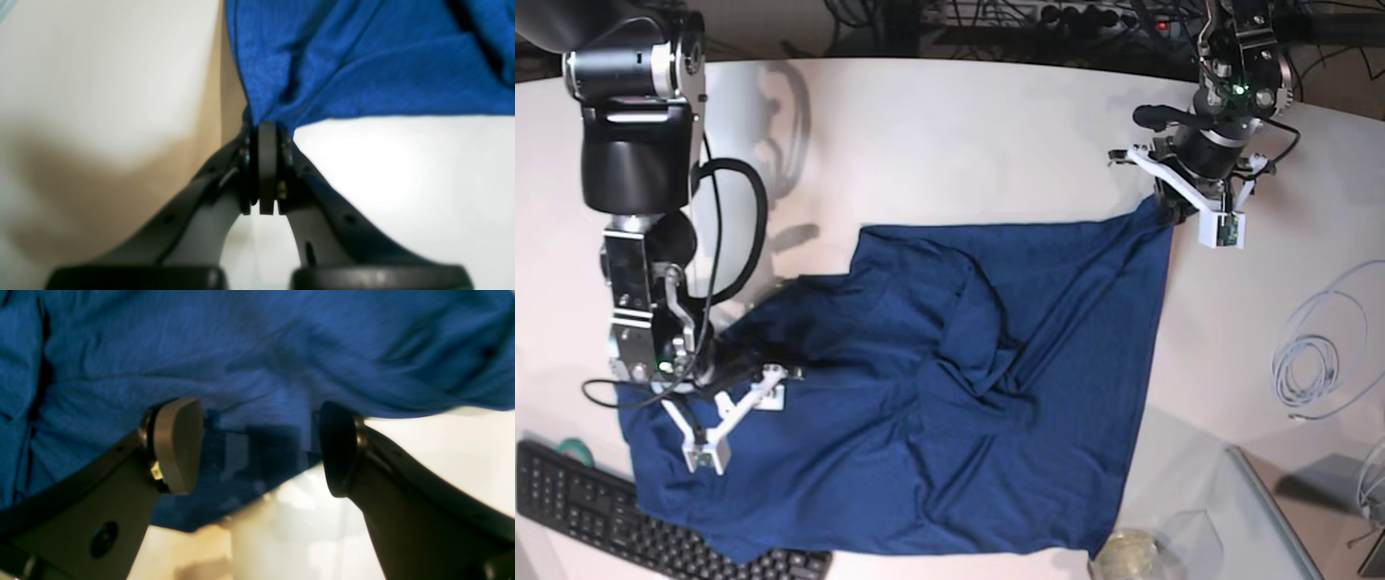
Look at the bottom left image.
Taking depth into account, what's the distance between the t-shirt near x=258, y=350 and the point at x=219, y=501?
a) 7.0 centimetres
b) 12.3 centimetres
b

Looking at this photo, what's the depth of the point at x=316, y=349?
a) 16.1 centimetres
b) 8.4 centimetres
a

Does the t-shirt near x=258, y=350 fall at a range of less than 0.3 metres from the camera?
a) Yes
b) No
a

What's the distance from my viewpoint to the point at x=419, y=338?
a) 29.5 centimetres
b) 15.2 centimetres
b

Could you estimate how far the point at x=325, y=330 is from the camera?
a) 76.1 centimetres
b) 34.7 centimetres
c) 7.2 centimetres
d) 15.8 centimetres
d

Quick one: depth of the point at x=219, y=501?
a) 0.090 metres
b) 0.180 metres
b

